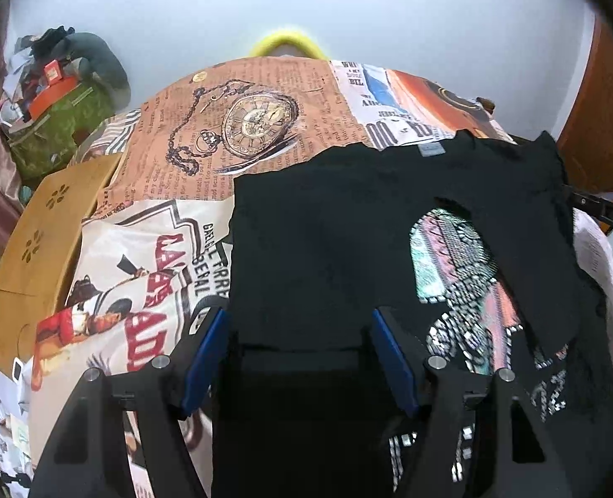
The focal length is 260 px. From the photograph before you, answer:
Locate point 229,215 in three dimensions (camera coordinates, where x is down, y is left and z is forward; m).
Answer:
(-0.041, 0.094, 0.300)

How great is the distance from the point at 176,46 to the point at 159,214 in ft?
3.777

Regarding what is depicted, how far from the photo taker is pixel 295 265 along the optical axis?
0.576 ft

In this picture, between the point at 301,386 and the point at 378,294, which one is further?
the point at 378,294

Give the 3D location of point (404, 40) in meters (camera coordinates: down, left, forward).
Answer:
(-1.019, -0.490, 0.882)

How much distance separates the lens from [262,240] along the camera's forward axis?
197mm

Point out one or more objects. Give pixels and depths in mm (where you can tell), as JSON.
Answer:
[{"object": "black T-shirt", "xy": [340, 235], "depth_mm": 186}, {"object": "wooden board", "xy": [48, 248]}, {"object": "green bag", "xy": [60, 123]}]

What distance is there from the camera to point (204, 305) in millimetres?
186

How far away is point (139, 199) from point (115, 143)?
0.407m

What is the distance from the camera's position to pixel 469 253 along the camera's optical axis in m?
0.163

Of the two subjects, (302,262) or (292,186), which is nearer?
(302,262)

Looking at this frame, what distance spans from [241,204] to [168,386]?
0.629 feet

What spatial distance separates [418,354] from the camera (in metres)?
0.079

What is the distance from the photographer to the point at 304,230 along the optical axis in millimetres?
195

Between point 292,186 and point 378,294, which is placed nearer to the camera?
point 378,294

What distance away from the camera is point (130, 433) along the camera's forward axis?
113 millimetres

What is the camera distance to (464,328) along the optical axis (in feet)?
0.431

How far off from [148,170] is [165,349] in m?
0.281
